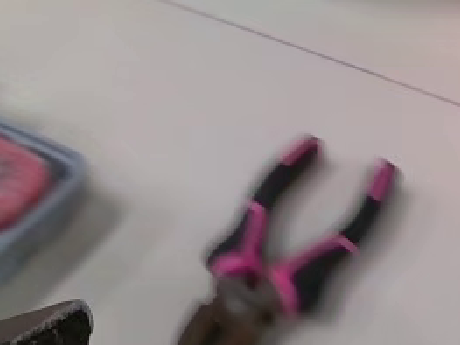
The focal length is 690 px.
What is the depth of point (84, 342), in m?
0.100
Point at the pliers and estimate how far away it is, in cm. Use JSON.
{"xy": [259, 293], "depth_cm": 26.0}
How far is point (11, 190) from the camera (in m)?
0.274
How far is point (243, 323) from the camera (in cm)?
25.1
